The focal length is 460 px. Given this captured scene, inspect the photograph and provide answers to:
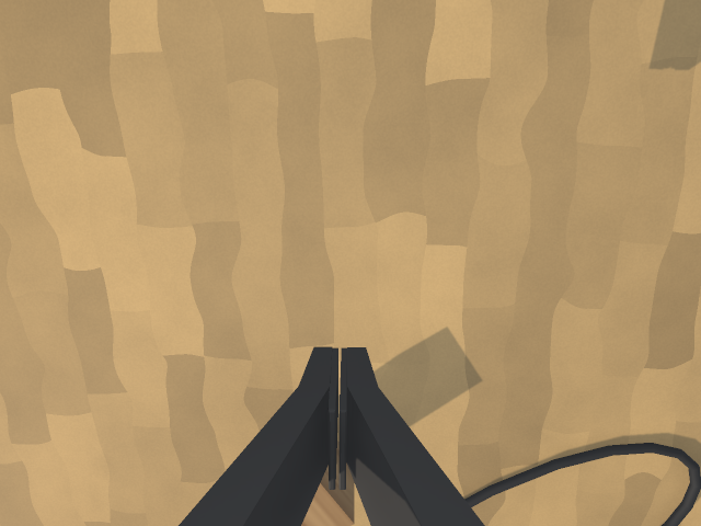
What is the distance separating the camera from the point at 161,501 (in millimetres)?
205

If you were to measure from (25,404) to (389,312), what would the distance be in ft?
0.511

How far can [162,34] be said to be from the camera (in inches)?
5.78

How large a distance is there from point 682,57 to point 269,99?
0.135 meters

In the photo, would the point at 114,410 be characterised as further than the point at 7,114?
Yes

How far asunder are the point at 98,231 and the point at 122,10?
0.075 meters

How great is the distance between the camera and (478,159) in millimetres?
158

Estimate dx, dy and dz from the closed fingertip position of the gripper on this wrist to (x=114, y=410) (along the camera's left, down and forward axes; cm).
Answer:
(9.6, 3.2, 7.8)

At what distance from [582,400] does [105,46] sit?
0.218 meters

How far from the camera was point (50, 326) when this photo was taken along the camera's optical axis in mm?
179

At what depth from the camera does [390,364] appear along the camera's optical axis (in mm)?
182

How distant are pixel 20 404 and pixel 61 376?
0.080 feet

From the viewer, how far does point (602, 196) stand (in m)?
0.161

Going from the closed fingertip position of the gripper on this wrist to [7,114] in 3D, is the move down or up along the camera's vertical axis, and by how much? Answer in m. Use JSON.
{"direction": "up", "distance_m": 0.080}

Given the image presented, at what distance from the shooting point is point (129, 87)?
0.498 ft

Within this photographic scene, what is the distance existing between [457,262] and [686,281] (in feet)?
0.282

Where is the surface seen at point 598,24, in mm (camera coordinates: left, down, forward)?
(-79, -75, 145)

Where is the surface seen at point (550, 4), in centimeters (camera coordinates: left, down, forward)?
(-6.3, -8.1, 14.3)

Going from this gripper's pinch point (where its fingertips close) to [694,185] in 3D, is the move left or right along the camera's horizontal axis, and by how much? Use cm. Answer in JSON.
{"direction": "right", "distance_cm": 12.3}

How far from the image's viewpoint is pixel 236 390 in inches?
7.36

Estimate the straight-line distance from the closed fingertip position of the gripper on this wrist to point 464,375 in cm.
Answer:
8.7

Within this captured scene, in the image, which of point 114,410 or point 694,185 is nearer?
point 694,185

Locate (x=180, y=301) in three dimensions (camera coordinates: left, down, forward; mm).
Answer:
(65, 15, 175)

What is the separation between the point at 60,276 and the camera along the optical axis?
17.3cm
